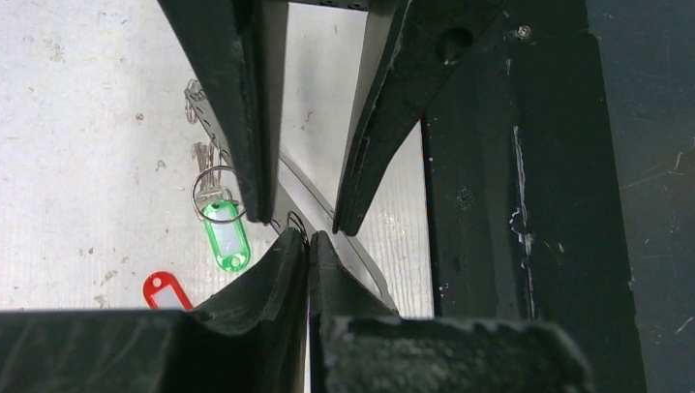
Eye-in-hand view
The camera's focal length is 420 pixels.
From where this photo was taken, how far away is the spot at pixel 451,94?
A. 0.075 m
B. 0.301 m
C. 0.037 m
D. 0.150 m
B.
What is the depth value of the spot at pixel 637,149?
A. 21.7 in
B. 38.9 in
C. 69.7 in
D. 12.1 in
D.
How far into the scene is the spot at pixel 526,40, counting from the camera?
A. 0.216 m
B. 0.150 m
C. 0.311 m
C.
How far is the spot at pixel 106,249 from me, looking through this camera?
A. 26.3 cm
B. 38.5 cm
A.
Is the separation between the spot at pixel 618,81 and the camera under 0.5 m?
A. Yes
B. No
A.
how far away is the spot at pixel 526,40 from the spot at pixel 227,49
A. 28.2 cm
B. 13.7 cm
A.
